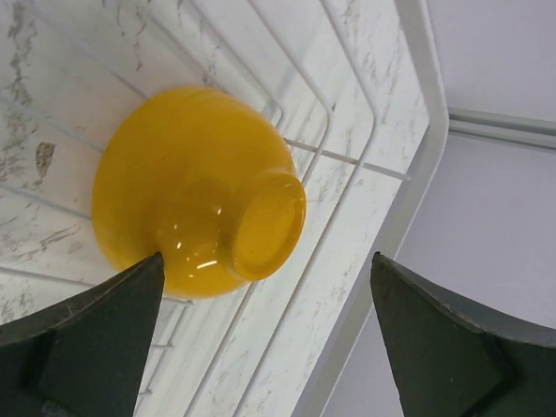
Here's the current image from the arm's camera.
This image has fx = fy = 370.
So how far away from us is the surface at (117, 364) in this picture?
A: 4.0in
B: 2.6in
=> A
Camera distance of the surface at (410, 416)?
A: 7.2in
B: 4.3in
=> B
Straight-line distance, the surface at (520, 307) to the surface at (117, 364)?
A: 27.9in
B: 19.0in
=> B
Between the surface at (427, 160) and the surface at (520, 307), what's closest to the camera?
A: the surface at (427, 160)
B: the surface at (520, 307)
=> A
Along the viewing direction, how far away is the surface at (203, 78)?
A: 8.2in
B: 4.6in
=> A
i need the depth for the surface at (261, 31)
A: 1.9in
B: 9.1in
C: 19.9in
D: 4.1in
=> B
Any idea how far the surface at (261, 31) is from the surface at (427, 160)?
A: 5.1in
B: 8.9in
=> A
